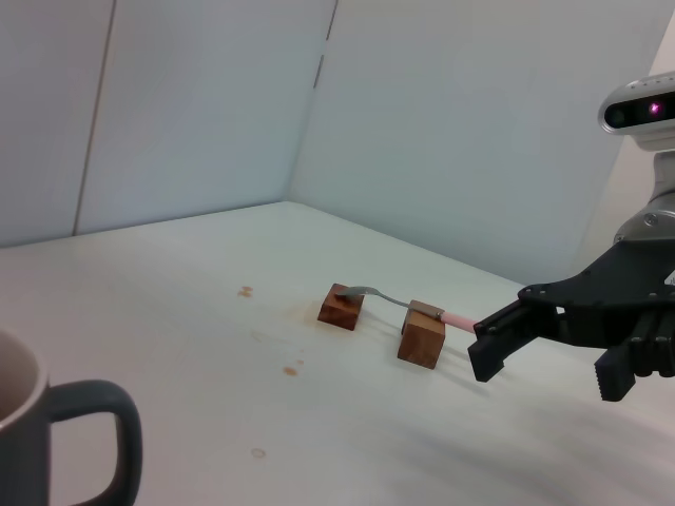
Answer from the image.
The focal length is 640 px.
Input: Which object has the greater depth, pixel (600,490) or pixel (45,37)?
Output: pixel (45,37)
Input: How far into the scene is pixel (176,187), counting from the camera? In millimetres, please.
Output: about 648 millimetres
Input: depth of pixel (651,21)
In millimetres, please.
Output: about 714 millimetres
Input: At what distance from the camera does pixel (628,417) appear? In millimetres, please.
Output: about 493 millimetres
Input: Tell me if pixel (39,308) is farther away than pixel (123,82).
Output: no
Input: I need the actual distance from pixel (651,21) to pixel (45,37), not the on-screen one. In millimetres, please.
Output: about 621 millimetres
